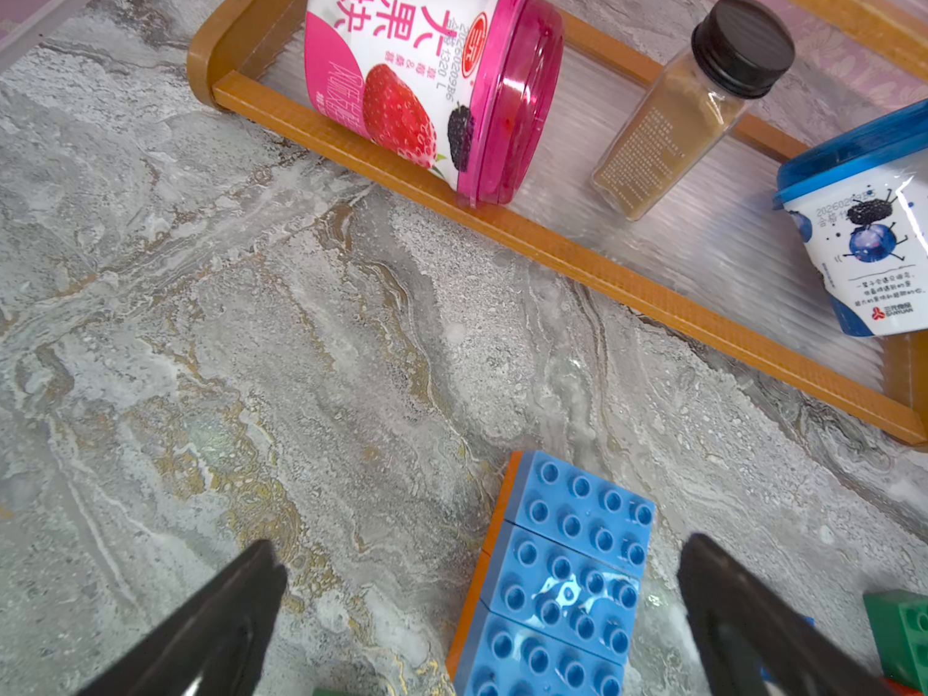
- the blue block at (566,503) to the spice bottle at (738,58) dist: 193 millimetres.
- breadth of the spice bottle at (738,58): 40 millimetres.
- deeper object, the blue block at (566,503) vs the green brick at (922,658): The green brick.
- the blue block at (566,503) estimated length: 67 millimetres.
